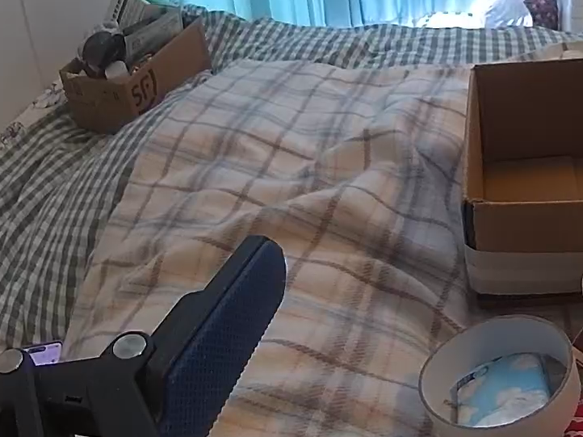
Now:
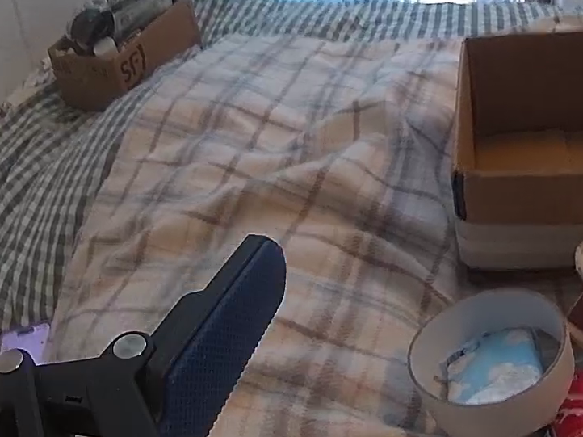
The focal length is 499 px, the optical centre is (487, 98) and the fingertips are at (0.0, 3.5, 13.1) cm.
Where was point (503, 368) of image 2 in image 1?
[511, 393]
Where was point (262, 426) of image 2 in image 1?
out of view
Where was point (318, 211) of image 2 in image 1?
[330, 238]
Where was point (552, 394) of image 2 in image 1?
[559, 417]
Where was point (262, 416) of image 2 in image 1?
out of view
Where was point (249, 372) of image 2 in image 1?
[264, 395]
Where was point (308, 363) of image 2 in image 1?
[321, 387]
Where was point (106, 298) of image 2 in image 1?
[120, 321]
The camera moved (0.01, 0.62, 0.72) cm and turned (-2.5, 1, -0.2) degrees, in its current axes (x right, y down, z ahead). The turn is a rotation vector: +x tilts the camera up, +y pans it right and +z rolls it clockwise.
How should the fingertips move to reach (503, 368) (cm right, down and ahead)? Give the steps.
In image 1: (511, 393)
Lens distortion: too large to triangulate
Depth by eye ≈ 22.1 cm
Right of the camera ≈ 0.8 cm
Down from the camera ≈ 13.4 cm
Offset = (right, down, depth) − fingertips = (0.8, 13.4, 22.1) − (0.0, 3.5, 13.1) = (0.8, 9.9, 9.0) cm
Would closing now pinch that exact spot? no
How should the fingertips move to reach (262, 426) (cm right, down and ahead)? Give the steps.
In image 1: out of view, so can't triangulate
Depth by eye ≈ 16.6 cm
Right of the camera ≈ -9.8 cm
Down from the camera ≈ 14.3 cm
Offset = (right, down, depth) − fingertips = (-9.8, 14.3, 16.6) − (0.0, 3.5, 13.1) = (-9.8, 10.8, 3.5) cm
Would closing now pinch that exact spot? no
